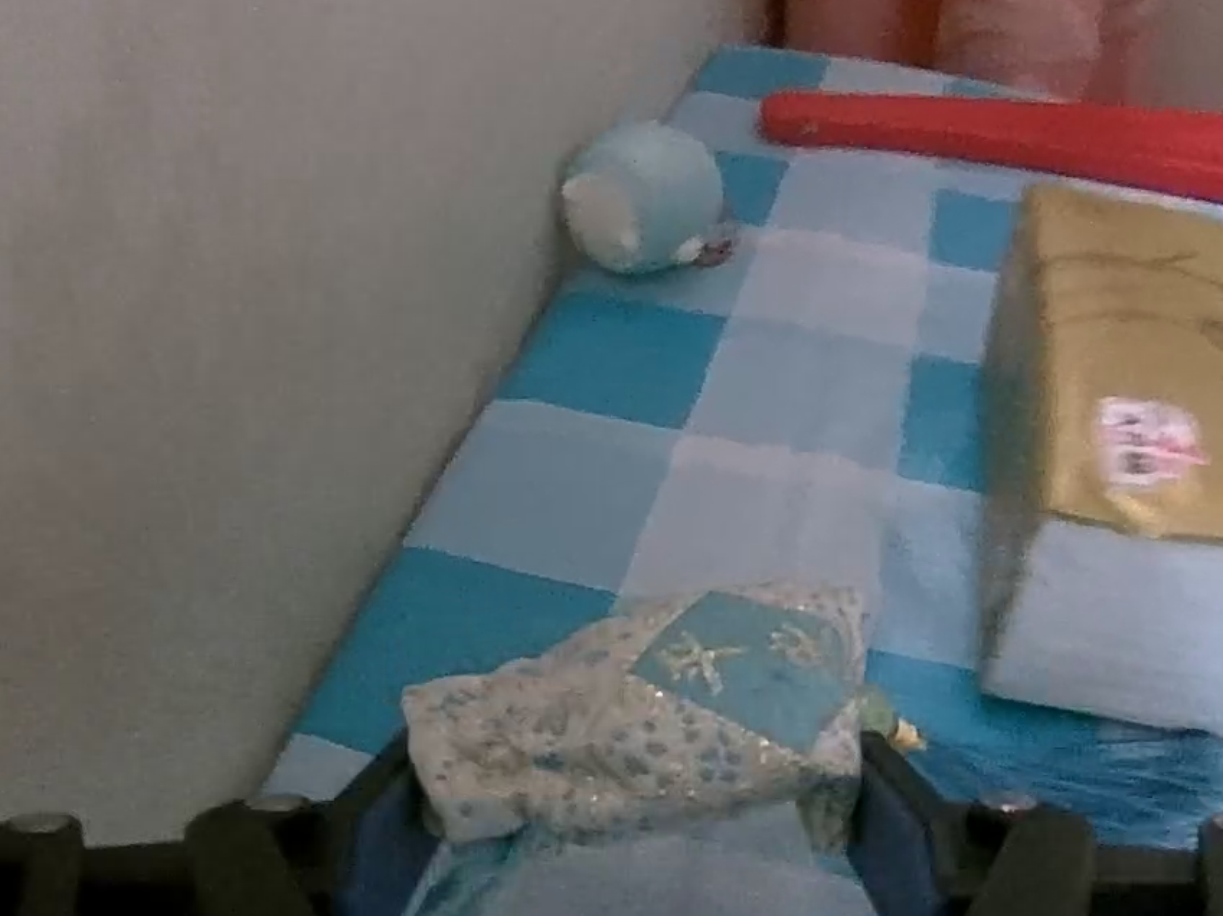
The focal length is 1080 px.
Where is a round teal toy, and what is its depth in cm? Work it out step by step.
Location: (644, 203)
Endpoints: (562, 213), (720, 181)
Span in pixels = sqrt((720 - 562)^2 + (213 - 181)^2) = 161 px
Actual span ≈ 4.9 cm
Depth = focal length * actual span / span in pixels = 1080 * 4.9 / 161 = 32.9 cm
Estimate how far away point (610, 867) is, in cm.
18.9
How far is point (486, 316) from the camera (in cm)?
28.0
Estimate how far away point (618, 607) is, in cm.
23.5
